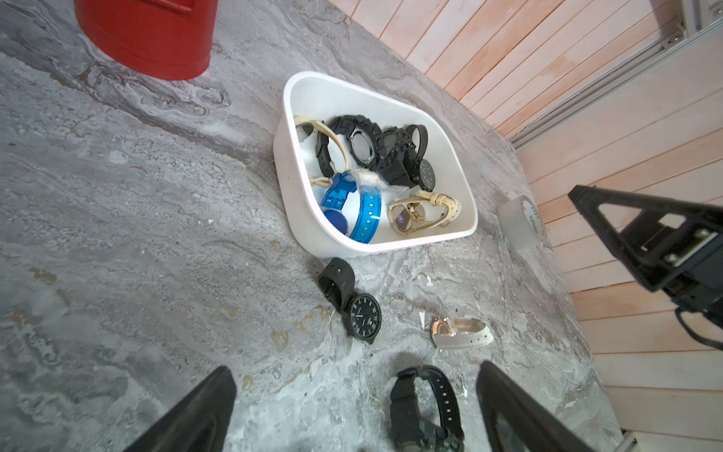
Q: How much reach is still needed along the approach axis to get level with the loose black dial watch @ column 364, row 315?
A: 115 mm
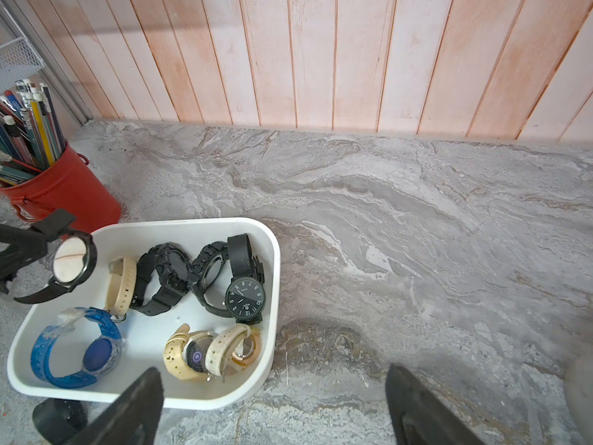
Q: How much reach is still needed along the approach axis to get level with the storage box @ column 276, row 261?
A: 147 mm
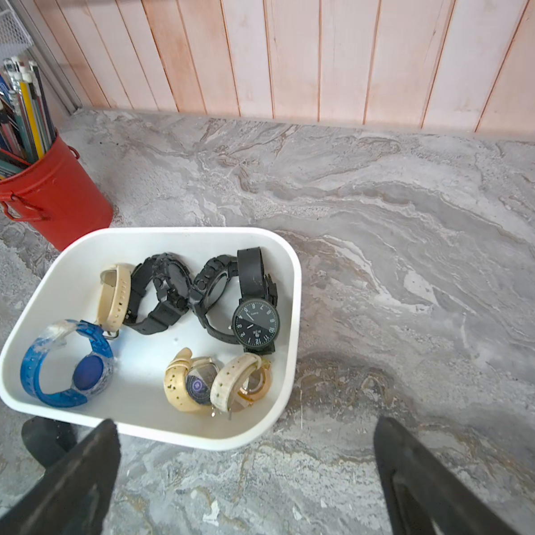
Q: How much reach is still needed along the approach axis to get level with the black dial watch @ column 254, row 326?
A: 147 mm
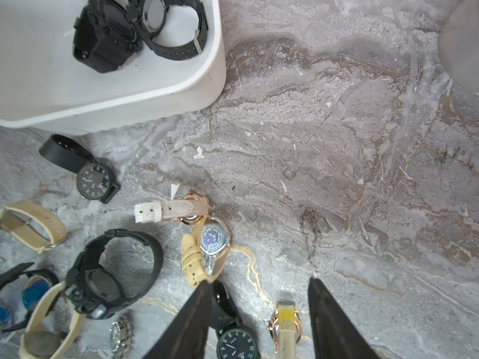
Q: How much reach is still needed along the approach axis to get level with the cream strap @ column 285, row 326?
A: 53 mm
